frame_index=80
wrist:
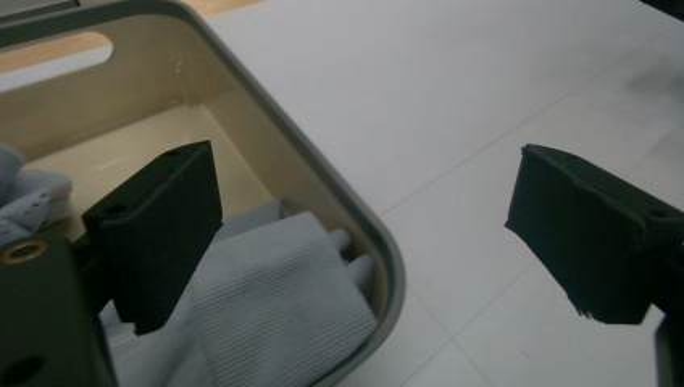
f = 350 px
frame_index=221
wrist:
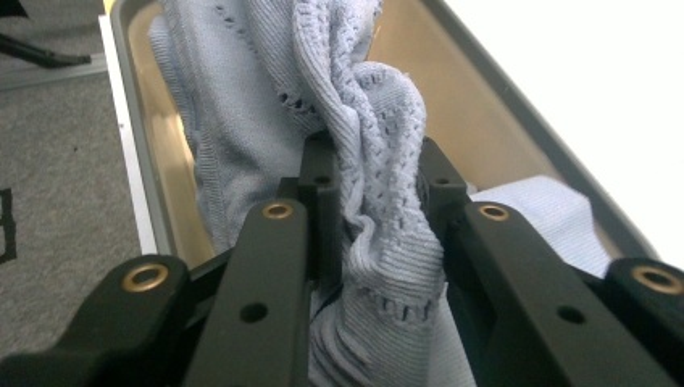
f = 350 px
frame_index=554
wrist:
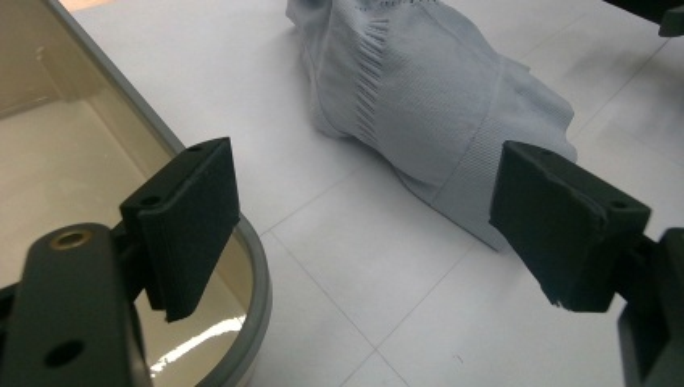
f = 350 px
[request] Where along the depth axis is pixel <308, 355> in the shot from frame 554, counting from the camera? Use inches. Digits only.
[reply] 6.9
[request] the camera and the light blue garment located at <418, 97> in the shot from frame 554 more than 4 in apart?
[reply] Yes
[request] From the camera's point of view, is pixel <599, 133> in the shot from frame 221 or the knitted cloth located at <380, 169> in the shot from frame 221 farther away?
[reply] pixel <599, 133> in the shot from frame 221
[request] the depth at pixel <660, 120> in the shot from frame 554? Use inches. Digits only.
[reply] 13.1
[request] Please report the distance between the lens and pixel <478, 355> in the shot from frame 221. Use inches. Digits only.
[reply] 2.9
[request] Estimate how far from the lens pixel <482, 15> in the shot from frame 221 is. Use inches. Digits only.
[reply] 14.8
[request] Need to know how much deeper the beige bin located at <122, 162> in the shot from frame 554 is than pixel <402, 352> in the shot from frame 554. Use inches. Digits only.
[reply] 1.8
